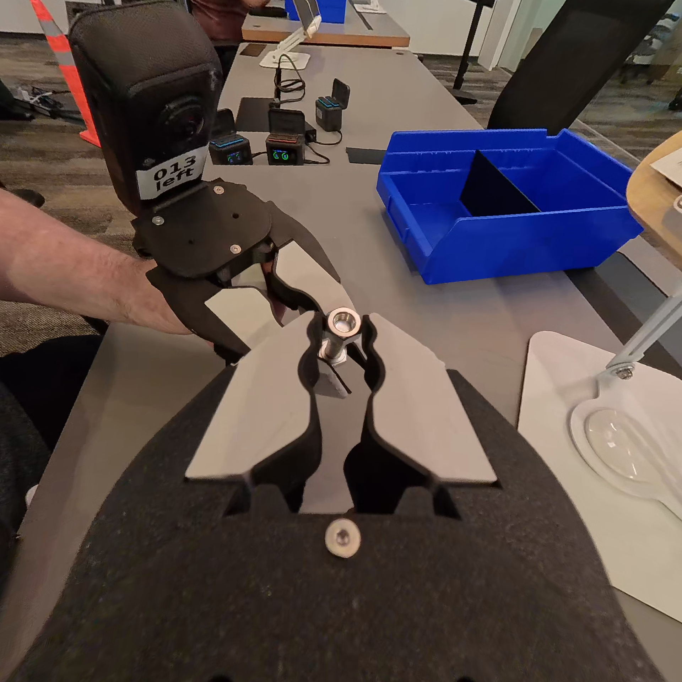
distance from camera to the point at (621, 439) (inches) = 10.0
depth to the point at (463, 260) (inches) = 13.3
distance the point at (273, 481) to the point at (607, 368) (inches) = 14.3
the point at (607, 368) depth (inches) = 11.4
direct distance the point at (621, 439)–the point at (119, 344) (inches) = 19.2
measured depth of the point at (103, 216) (inches) = 62.1
